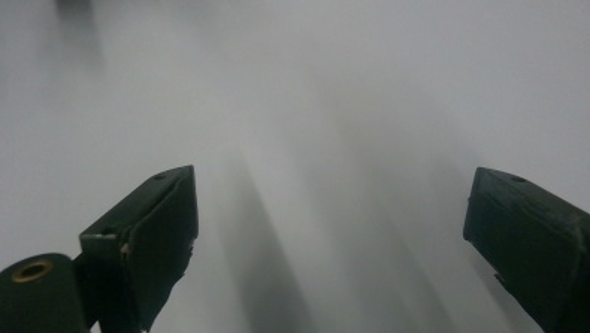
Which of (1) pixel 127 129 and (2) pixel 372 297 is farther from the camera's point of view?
(1) pixel 127 129

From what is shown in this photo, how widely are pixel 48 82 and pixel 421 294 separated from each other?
206 mm

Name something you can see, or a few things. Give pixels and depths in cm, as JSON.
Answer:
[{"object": "bare sheet", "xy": [341, 76], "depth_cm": 16.3}]

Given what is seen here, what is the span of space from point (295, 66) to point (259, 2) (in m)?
0.058

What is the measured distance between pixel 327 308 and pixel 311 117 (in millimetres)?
83

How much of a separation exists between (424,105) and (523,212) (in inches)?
3.53

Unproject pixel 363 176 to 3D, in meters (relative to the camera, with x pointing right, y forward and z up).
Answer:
(0.029, 0.137, -0.004)

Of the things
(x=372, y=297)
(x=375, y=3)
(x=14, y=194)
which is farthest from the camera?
(x=375, y=3)

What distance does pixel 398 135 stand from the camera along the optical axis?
14.5cm

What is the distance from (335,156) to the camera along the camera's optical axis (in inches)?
5.61

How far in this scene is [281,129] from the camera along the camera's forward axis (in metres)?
0.151

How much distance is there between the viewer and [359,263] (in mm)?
121

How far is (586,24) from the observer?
0.520 feet

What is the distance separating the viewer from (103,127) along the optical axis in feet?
0.514

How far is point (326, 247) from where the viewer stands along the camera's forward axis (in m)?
0.124

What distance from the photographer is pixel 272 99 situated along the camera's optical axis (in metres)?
0.159

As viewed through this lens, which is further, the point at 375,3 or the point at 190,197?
the point at 375,3

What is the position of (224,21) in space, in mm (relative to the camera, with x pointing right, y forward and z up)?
(-41, 187, 84)
